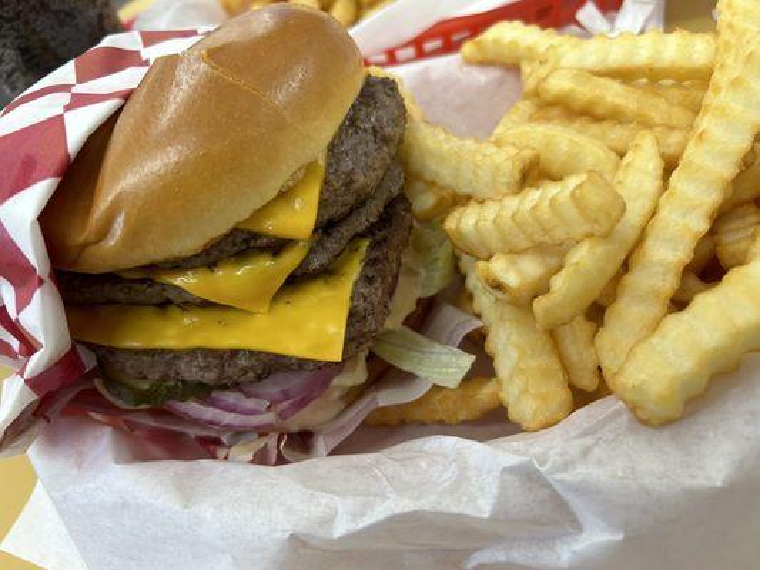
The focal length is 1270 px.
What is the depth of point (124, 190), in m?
0.335
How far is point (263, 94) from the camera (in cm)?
34.0
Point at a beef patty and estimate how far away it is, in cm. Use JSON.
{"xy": [180, 297], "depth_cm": 35.2}
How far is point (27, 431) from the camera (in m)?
0.358
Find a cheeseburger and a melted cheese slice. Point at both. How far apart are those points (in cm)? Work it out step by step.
Cheeseburger: at (240, 227), depth: about 34.2 cm
Melted cheese slice: at (234, 328), depth: about 35.3 cm
Gap in the image plane: about 2.8 cm
Depth gap = 35.3 - 34.2 = 1.1 cm
Distance = sqrt(gap in the image plane^2 + depth gap^2) = sqrt(2.8^2 + 1.1^2) = 3.0 cm
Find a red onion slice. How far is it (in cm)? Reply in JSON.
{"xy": [221, 416], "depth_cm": 38.0}
